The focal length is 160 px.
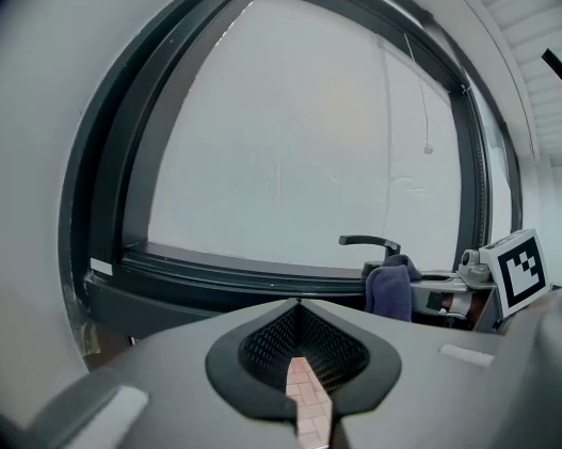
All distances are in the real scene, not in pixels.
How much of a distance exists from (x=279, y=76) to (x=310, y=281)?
34.7cm

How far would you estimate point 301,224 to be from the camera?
253 millimetres

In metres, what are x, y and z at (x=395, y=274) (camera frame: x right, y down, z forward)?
(0.124, 0.056, 0.147)

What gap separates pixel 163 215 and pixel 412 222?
1.580ft

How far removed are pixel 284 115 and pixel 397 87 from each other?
0.36 metres

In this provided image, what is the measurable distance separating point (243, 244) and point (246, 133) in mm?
171

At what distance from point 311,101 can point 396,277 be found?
0.31m

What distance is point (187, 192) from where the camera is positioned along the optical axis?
0.22 meters

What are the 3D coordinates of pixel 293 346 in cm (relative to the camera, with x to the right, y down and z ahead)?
(0.7, 8.3, 9.4)

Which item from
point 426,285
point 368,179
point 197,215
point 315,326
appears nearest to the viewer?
point 315,326

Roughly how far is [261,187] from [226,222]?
7.3 centimetres

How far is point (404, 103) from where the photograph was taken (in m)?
0.29

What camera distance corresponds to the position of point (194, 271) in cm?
16.7

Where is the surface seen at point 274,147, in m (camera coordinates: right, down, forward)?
(-0.011, -0.121, 0.240)

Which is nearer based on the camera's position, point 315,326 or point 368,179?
point 315,326

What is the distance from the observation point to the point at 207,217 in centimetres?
22.6

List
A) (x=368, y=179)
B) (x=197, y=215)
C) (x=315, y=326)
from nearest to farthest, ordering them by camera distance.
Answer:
(x=315, y=326) < (x=197, y=215) < (x=368, y=179)

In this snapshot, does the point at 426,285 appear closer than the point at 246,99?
Yes

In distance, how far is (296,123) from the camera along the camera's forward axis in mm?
245

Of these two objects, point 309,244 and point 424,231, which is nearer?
point 309,244

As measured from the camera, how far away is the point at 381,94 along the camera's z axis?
0.28 m

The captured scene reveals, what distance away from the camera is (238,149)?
23.0 cm

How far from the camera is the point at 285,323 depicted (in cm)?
8.8
